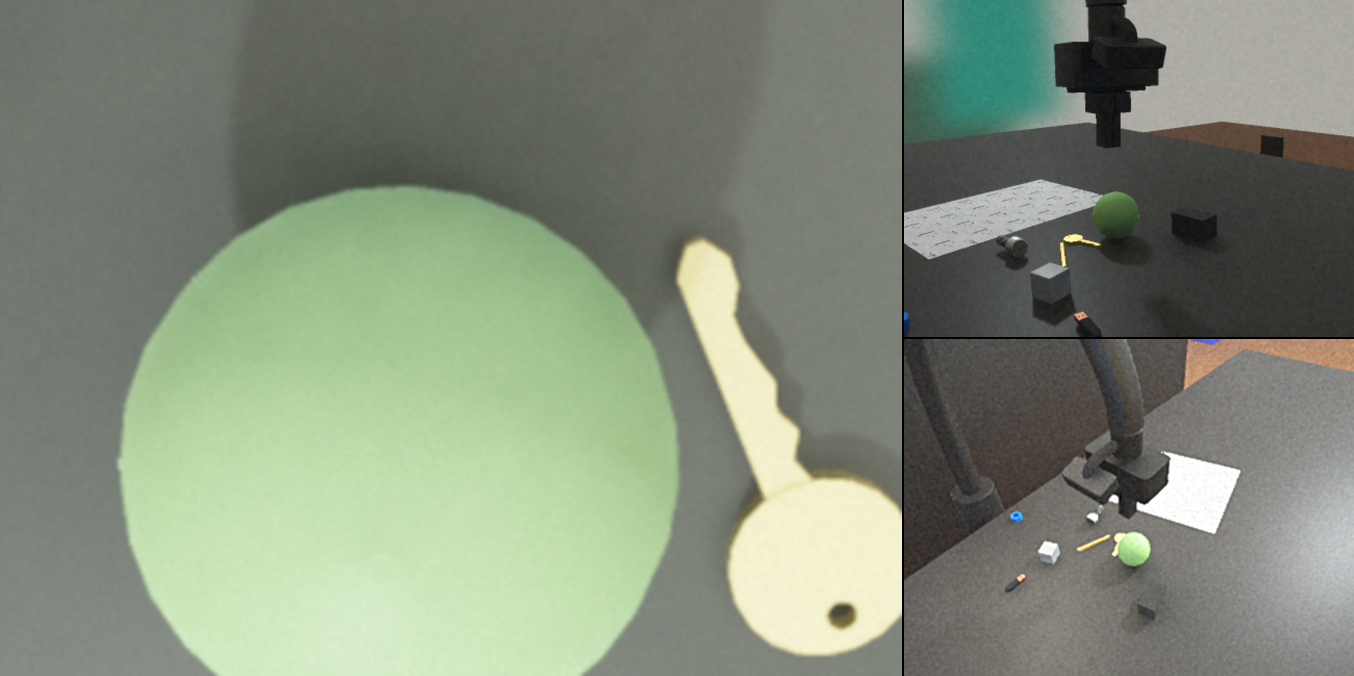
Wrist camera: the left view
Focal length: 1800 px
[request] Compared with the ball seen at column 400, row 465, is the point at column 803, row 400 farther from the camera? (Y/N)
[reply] Y
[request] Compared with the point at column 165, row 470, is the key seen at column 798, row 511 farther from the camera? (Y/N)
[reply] Y
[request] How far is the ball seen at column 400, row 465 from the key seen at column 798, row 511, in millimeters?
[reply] They're about 72 mm apart.
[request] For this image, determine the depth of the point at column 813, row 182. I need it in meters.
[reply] That's 0.21 m.
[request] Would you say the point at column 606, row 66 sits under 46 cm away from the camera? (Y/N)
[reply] Y
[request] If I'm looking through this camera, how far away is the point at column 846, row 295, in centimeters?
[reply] Maybe 21 cm.
